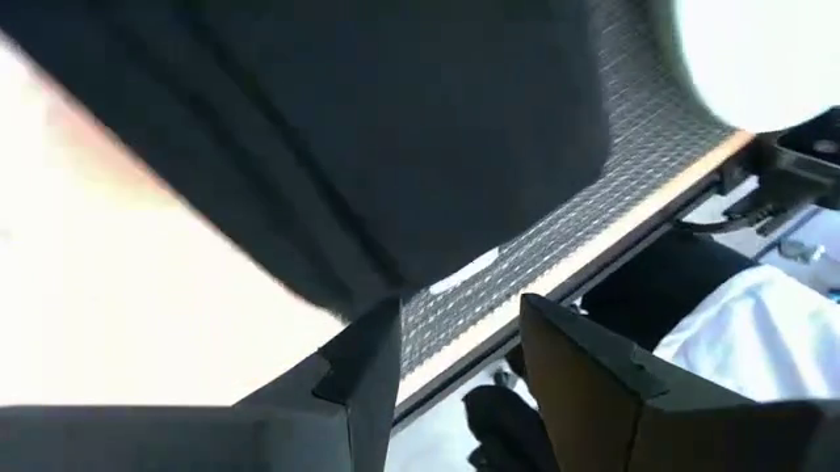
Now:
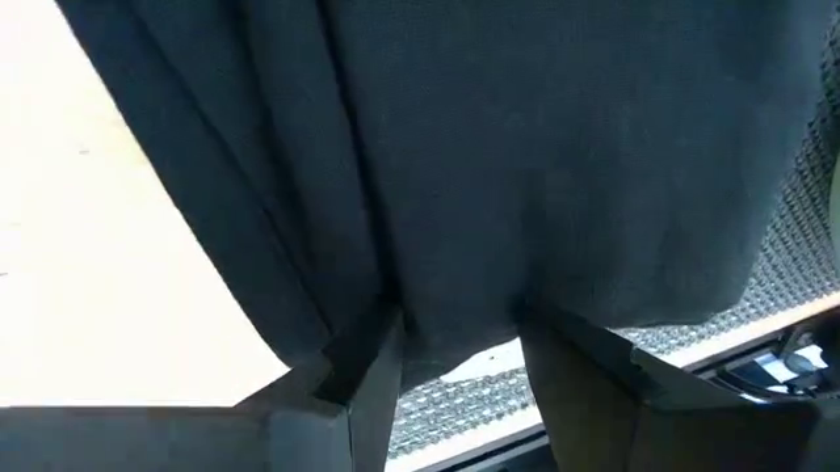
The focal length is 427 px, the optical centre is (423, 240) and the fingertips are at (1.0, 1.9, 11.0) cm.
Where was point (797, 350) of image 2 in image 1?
[739, 184]
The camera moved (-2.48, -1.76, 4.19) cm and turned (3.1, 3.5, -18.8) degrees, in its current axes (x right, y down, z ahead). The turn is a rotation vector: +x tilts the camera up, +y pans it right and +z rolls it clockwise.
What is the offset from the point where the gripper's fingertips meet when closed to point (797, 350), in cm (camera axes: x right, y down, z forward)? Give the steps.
Same point in image 1: (739, 184)
Lens distortion: small
Corrected for the turn = (739, 184) rotated by (-3.1, -3.5, 18.8) degrees = (698, 305)
Parallax in x = 698 - 797 = -99 px
Pixels from centre = 698 - 423 = 275 px
Depth = (focal length * move right - pixels from centre * move ahead) / parallax = (427 * (-2.48) - 275 * 4.19) / (-99) = (-1058.96 - 1152.25) / (-99) = -2211.21 / (-99) = 22.3 cm
Right of the camera ≈ 19.8 cm
Down from the camera ≈ 5.9 cm
Offset = (right, down, depth) - fingertips = (19.8, 5.9, 22.3) - (1.0, 1.9, 11.0) = (18.8, 4.0, 11.3) cm
Between the fingers? no
